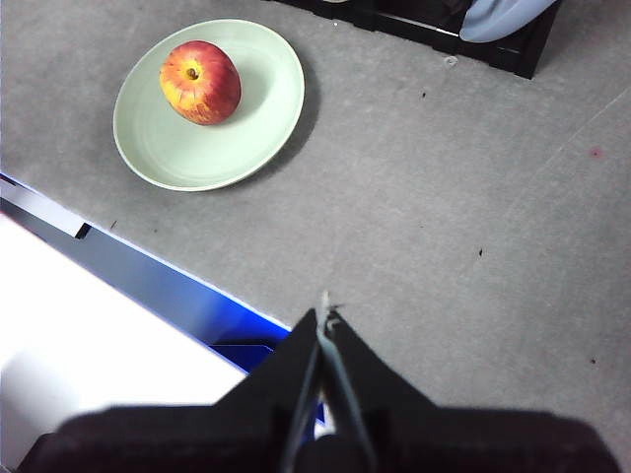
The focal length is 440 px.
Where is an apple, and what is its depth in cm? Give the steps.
Pixel: (200, 82)
Opposite edges: (174, 110), (227, 57)
Size in pixels = √((227 − 174)² + (110 − 57)²) = 75 px
Real size ≈ 6.9 cm
Distance = focal length × real size / size in pixels = 440 × 6.9 / 75 = 40.5 cm
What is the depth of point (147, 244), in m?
0.43
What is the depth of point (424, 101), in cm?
43.1
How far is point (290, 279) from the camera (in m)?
0.40
